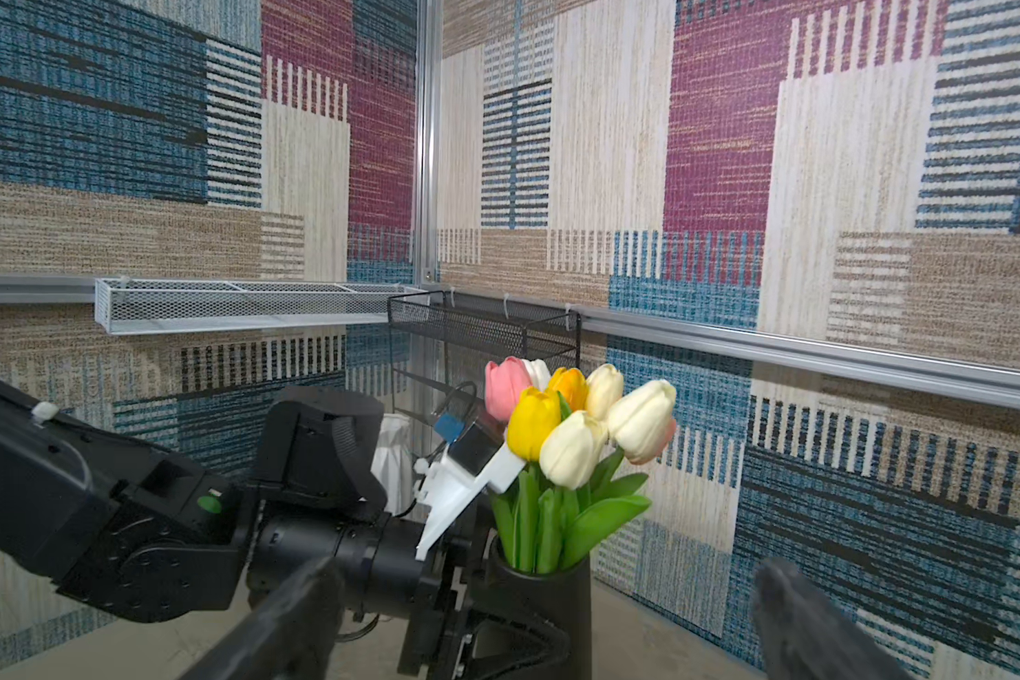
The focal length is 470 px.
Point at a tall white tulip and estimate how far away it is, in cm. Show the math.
Position in the image: (639, 418)
Endpoints: (617, 443), (674, 402)
Apparent size = sqrt((674 - 617)**2 + (443 - 402)**2) = 70 px
True size ~ 4.0 cm
Depth = focal length * true size / apparent size = 470 * 4.0 / 70 = 26.9 cm
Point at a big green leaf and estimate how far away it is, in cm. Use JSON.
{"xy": [612, 513], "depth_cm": 28.8}
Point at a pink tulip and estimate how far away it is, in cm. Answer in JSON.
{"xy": [506, 378], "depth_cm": 33.2}
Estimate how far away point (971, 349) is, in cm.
45.5
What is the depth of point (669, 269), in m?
0.64
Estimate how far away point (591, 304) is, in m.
0.72
